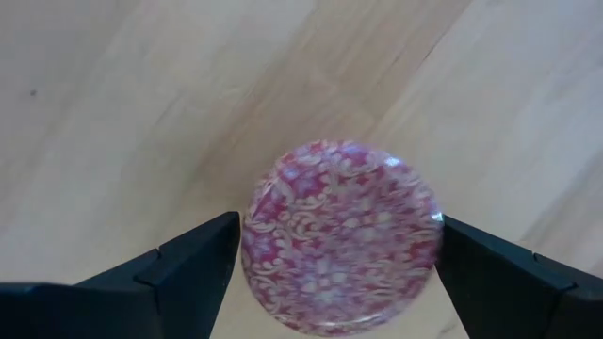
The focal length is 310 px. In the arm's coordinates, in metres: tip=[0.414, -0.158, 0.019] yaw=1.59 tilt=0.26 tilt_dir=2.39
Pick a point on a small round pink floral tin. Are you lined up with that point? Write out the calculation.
Small round pink floral tin: pixel (341, 236)
Where the gripper would land: (332, 225)
Gap right in the image ≈ -0.002 m
Gap up in the image ≈ 0.003 m
Image right, in the arm's axes = (cos(yaw), sin(yaw)) = (cos(1.59), sin(1.59)) = (-0.019, 1.000)
Image up, in the arm's axes = (-sin(yaw), cos(yaw)) = (-1.000, -0.019)
Move = gap right × image right + gap up × image up = -0.002 × (-0.019, 1.000) + 0.003 × (-1.000, -0.019) = (-0.003, -0.002) m
Target = tip + move = (0.414, -0.158) + (-0.003, -0.002) = (0.411, -0.160) m
Length of the move = √((-0.003)² + (-0.002)²) = 0.004 m
Lined up (within 0.02 m)? 0.004 < 0.02, so yes
